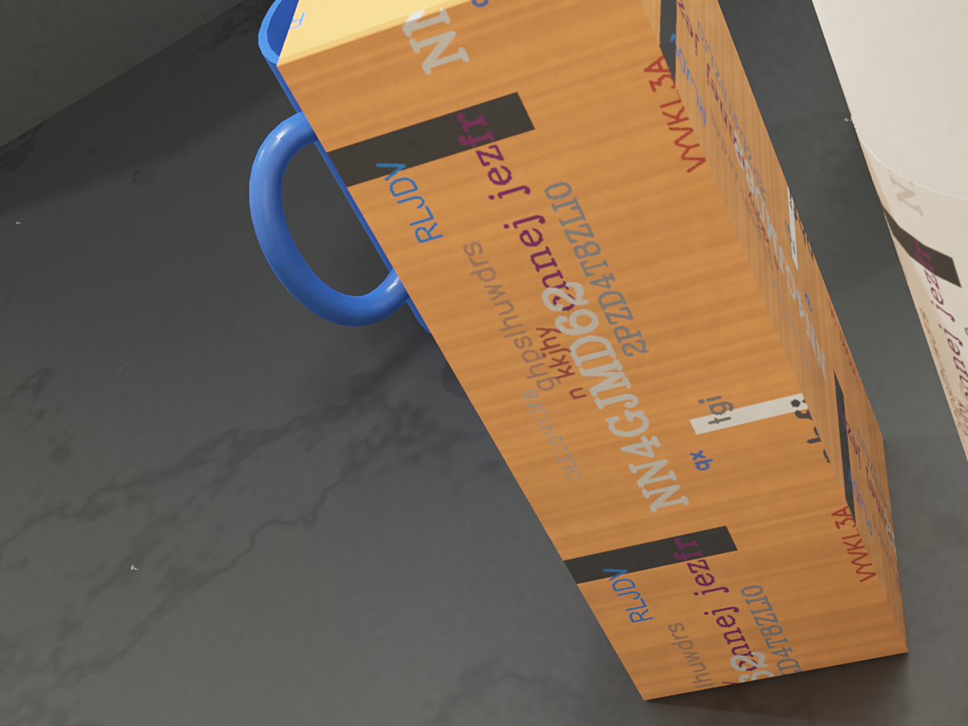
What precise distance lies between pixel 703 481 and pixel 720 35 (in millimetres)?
97

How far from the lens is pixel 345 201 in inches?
26.23

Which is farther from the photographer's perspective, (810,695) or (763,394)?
(810,695)

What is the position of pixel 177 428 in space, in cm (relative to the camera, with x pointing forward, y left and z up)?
(59.7, 10.9, -2.3)

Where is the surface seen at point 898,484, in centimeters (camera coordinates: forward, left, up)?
(44.0, -10.9, -3.2)

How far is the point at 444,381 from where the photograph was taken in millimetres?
553

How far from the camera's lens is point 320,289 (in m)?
0.53

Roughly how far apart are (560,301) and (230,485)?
0.25 metres

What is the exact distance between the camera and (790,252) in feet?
1.25

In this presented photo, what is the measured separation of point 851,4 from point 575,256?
0.292 ft

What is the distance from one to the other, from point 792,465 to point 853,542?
28 millimetres

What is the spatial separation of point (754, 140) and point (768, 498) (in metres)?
0.08

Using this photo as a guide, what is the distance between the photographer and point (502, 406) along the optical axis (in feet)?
1.17

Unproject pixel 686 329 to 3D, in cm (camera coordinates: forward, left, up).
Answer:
(33.9, -4.1, 0.7)

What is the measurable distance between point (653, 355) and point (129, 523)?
277 millimetres

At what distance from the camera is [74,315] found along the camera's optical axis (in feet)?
2.26

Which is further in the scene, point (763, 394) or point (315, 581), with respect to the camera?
point (315, 581)

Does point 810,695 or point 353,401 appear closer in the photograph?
point 810,695

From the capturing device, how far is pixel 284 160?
50.8 centimetres

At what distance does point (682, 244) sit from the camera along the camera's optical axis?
1.064 ft

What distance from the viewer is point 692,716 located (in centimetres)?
41.2

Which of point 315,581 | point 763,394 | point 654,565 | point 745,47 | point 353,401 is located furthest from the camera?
point 745,47

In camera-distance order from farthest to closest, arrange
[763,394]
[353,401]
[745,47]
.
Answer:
[745,47] > [353,401] > [763,394]
